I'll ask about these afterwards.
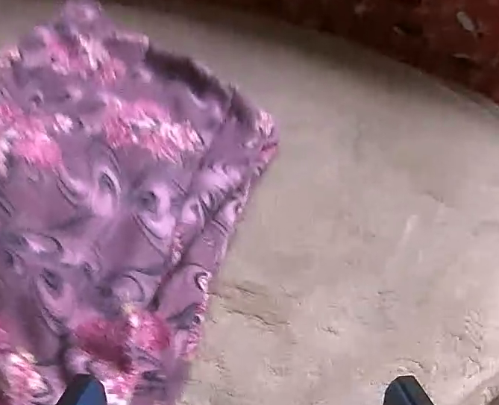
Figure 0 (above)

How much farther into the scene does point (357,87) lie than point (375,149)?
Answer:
7.8 cm.
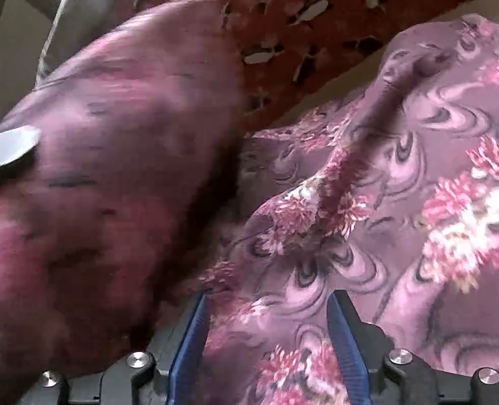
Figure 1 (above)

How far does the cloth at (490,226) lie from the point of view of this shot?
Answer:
8.1 cm.
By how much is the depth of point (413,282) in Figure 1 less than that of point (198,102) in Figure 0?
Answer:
20.2 cm.
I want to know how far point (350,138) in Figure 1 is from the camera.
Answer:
14.1 cm.
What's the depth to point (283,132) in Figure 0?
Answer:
34.9 cm.
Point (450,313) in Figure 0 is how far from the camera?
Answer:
24.8 cm.
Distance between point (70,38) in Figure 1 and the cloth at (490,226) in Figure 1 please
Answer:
50.0 cm.
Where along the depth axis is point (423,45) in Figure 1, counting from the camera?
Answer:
14.6 cm.
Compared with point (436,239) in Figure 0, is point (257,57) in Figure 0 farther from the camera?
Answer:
Yes.
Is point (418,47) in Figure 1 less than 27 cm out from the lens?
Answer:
Yes.
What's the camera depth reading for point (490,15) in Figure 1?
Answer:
15.2 cm.
